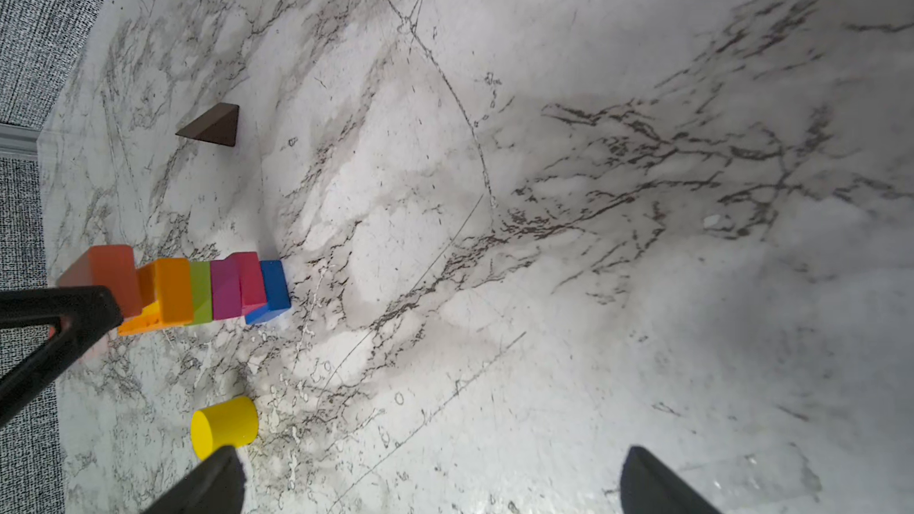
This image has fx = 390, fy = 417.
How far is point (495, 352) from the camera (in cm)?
16.0
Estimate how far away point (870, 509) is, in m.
0.10
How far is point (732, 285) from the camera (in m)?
0.11
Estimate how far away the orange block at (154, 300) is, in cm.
16.2
